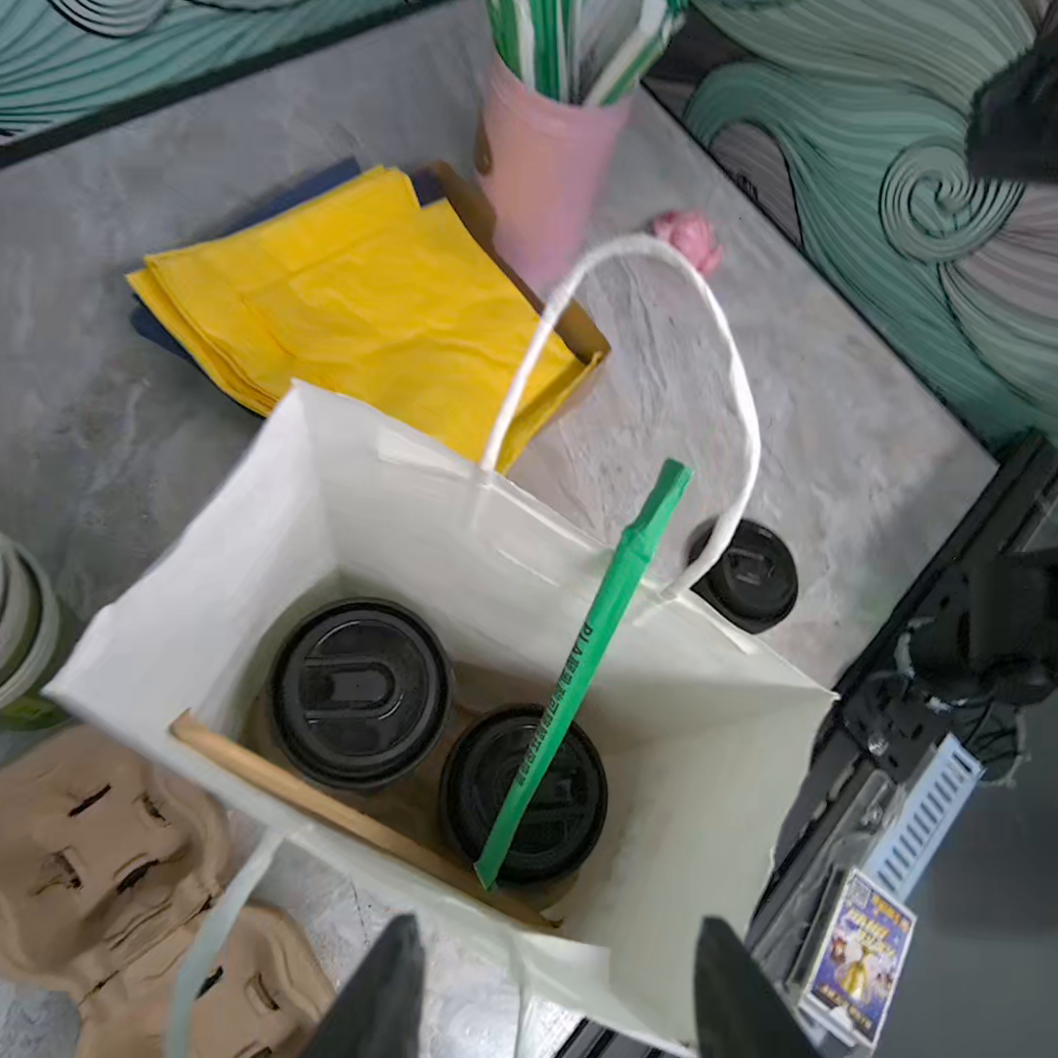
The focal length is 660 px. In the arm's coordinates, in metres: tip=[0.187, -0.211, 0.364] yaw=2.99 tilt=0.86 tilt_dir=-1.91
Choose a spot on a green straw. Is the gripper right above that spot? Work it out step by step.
Green straw: at (640, 540)
Going straight down, the gripper lands at: (426, 871)
Gap right in the image ≈ 0.048 m
Gap up in the image ≈ 0.098 m
Image right, in the arm's axes = (cos(yaw), sin(yaw)) = (cos(2.99), sin(2.99)) = (-0.989, 0.151)
Image up, in the arm's axes = (-sin(yaw), cos(yaw)) = (-0.151, -0.989)
Move = gap right × image right + gap up × image up = 0.048 × (-0.989, 0.151) + 0.098 × (-0.151, -0.989) = (-0.062, -0.090) m
New position = tip + move = (0.187, -0.211) + (-0.062, -0.090) = (0.125, -0.301) m
Length of the move = √((-0.062)² + (-0.090)²) = 0.109 m
Lined up (within 0.02 m)? 0.109 ≥ 0.02, so no
